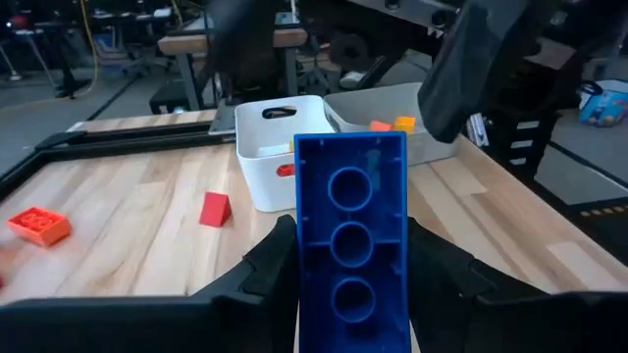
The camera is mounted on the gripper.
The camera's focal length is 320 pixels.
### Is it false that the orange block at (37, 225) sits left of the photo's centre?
no

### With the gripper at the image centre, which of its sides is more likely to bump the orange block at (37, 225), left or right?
left

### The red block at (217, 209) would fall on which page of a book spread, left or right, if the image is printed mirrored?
right

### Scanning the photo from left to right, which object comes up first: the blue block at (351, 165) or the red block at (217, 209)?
the red block

